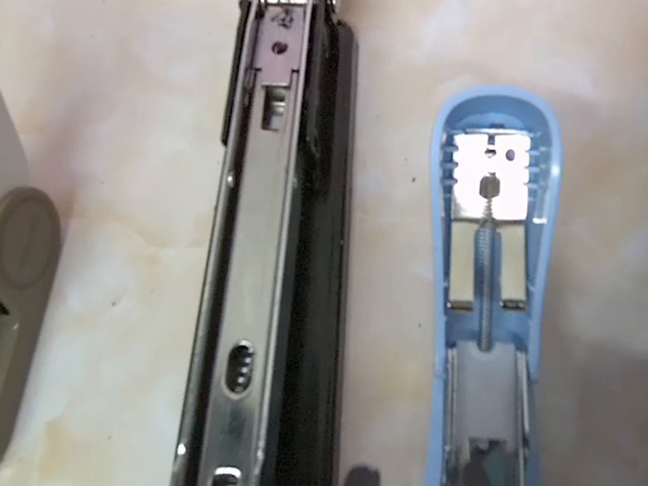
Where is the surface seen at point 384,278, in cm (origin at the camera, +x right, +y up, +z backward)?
(1.7, -0.8, -16.0)

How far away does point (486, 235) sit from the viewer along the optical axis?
0.422 ft

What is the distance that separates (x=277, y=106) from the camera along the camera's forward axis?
148 millimetres

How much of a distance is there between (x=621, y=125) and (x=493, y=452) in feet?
0.291

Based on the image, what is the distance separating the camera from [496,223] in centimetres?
12.8

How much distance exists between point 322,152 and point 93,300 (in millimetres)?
68

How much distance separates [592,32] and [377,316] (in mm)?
99

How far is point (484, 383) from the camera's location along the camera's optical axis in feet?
0.439

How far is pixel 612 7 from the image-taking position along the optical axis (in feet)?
0.553

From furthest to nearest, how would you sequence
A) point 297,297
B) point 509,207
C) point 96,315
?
point 96,315
point 297,297
point 509,207

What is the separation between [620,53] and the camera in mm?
165

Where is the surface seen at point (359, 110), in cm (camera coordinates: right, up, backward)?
(1.1, 3.6, -17.3)

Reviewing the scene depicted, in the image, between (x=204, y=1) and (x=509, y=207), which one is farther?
(x=204, y=1)

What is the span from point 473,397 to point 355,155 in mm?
68

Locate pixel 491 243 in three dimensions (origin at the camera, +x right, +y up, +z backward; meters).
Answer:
(0.036, 0.000, -0.129)

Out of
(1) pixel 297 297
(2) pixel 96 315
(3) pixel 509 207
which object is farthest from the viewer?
(2) pixel 96 315

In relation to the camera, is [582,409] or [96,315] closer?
[582,409]

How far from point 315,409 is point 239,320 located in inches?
1.11

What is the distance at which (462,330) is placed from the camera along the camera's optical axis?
13.5cm

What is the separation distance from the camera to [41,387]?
0.169m

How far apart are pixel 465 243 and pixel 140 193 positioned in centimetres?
9.2

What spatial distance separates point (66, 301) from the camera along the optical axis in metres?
0.173
